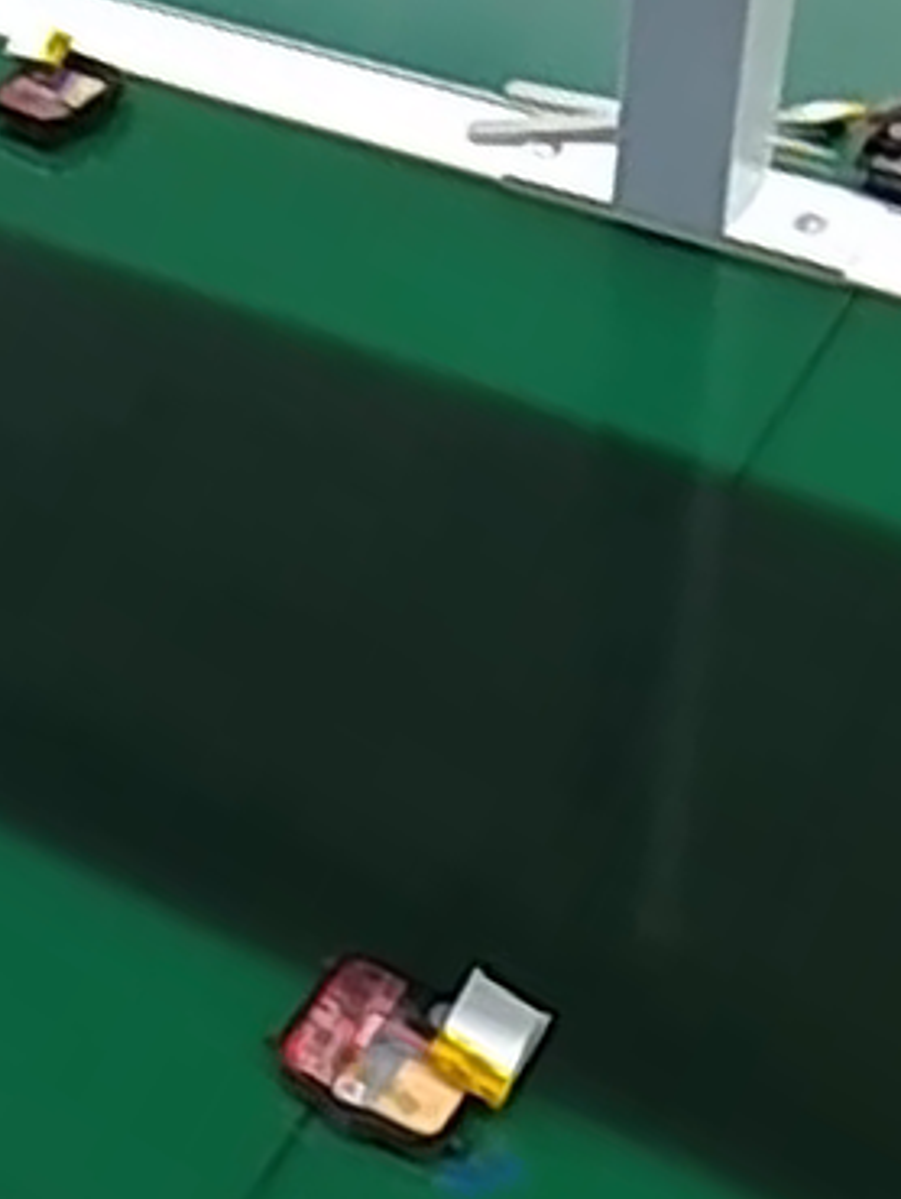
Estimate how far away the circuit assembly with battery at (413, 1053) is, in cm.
44.9
